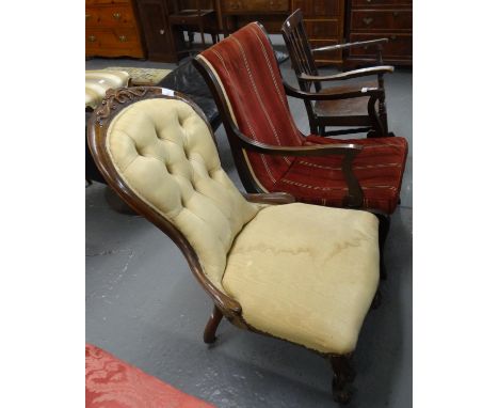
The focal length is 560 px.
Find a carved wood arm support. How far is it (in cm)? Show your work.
Pixel: (316, 151)
Endpoints: (234, 129), (359, 184)
Apparent span = sqrt((359 - 234)**2 + (184 - 129)**2) = 137 px
Actual span ~ 47.3 cm
Distance = focal length * actual span / apparent span = 560 * 47.3 / 137 = 193.3 cm
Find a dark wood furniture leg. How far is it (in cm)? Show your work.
Pixel: (382, 241)
Endpoints: (382, 279), (383, 215)
Apparent span = sqrt((383 - 382)**2 + (279 - 215)**2) = 64 px
Actual span ~ 22.6 cm
Distance = focal length * actual span / apparent span = 560 * 22.6 / 64 = 197.8 cm
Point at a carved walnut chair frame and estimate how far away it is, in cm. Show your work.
Pixel: (315, 80)
Endpoints: (284, 22), (383, 136)
Apparent span = sqrt((383 - 284)**2 + (136 - 22)**2) = 151 px
Actual span ~ 69.0 cm
Distance = focal length * actual span / apparent span = 560 * 69.0 / 151 = 255.9 cm
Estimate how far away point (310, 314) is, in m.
1.556
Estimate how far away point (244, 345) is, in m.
1.999
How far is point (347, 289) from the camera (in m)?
1.603
